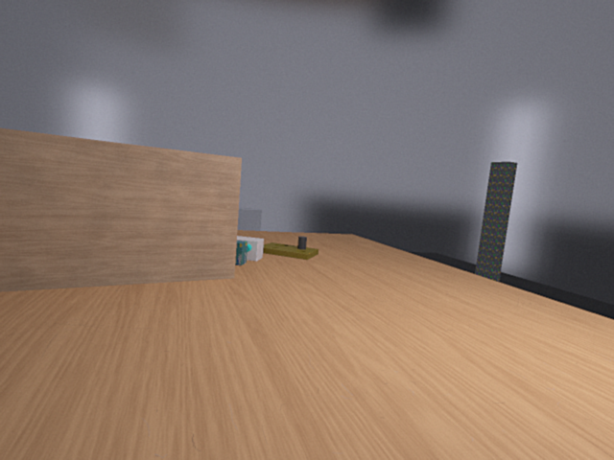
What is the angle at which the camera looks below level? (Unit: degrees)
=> 7
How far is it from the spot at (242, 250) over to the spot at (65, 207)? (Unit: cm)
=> 34.2
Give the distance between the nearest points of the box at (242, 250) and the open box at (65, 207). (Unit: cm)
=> 3.0
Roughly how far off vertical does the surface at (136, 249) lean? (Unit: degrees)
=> 0
